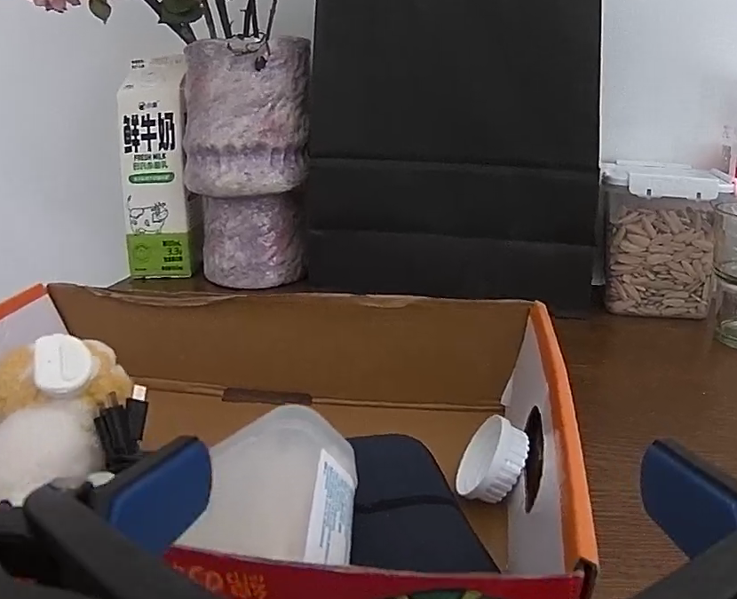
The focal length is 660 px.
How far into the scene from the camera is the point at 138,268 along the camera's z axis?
2.247 feet

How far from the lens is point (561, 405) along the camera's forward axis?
0.245 m

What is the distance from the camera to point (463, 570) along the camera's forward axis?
0.220m

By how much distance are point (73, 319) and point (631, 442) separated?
0.367 metres

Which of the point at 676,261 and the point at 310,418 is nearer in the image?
the point at 310,418

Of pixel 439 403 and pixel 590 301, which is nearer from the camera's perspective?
pixel 439 403

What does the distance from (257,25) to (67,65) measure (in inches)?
14.11

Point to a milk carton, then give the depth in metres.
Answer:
[153,177], 0.655 metres

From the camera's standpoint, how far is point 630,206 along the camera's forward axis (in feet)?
1.689

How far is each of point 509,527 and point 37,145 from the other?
80.4 centimetres

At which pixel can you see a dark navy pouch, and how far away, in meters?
(410, 502), 0.256 meters

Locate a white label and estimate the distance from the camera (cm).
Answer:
[329,510], 21.4 cm

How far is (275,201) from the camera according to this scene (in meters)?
0.626

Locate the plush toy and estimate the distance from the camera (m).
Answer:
(44, 418), 0.259 m

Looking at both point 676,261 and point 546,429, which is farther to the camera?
point 676,261

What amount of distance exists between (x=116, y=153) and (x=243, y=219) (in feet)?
0.869

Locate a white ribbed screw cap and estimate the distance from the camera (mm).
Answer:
(496, 459), 280 mm

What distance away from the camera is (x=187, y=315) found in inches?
16.01

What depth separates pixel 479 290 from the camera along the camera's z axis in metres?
0.568

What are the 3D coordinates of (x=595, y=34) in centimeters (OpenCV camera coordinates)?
(17.6, -21.0, 47.0)

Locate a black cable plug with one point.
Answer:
(122, 423)

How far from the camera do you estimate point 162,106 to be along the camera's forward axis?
633 mm

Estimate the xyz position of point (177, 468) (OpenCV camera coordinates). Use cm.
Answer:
(-3.5, 3.1, 11.4)
